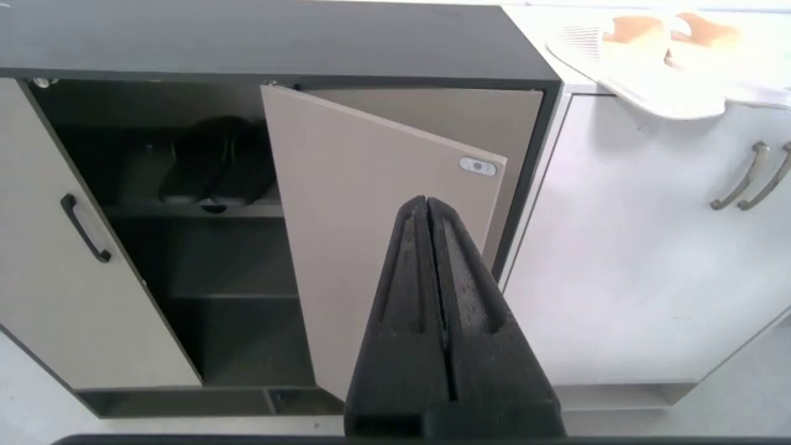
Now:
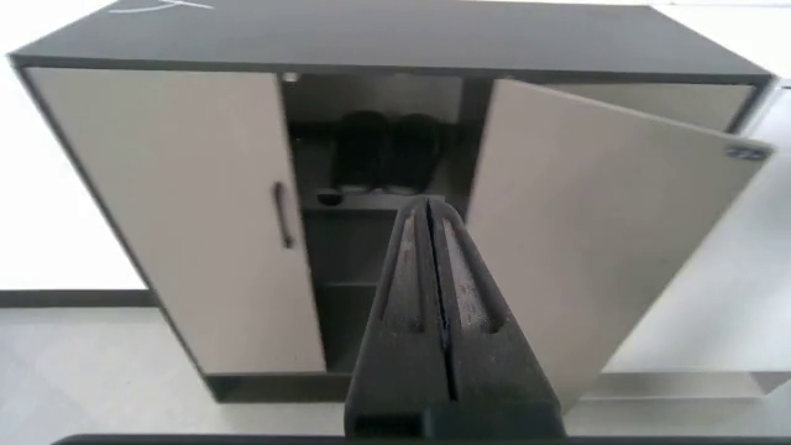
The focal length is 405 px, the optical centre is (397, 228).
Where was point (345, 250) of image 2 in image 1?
[218, 262]
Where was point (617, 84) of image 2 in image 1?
[389, 90]
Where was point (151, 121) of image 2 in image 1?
out of view
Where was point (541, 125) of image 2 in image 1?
[308, 134]
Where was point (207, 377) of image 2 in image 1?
[77, 393]
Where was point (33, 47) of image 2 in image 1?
out of view
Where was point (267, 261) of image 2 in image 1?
[90, 275]
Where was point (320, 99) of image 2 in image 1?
[180, 107]
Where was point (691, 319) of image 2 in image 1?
[576, 338]
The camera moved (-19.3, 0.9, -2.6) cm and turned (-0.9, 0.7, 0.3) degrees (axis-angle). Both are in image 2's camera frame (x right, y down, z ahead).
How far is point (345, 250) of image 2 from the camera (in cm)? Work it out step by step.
Same point in image 1: (218, 262)
Lens distortion: small
Without the rotation = (218, 262) rotated by (0.9, -0.7, -0.3) degrees = (212, 257)
Shift in x = 212 - 345 = -133 px
Pixels from centre = 212 - 397 = -185 px
Depth = (focal length × move right - pixels from centre × move ahead) / shift = (405 × (-19.3) - (-185) × (-2.6)) / (-133) = (-7816.5 - 481) / (-133) = -8297.5 / (-133) = 62.4 cm
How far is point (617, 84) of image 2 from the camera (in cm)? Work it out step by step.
Same point in image 1: (389, 90)
Lens distortion: small
Without the rotation = (389, 90) rotated by (0.9, -0.7, -0.3) degrees = (383, 83)
Shift in x = 383 - 617 = -234 px
Pixels from centre = 383 - 397 = -14 px
Depth = (focal length × move right - pixels from centre × move ahead) / shift = (405 × (-19.3) - (-14) × (-2.6)) / (-234) = (-7816.5 - 36.4) / (-234) = -7852.9 / (-234) = 33.6 cm
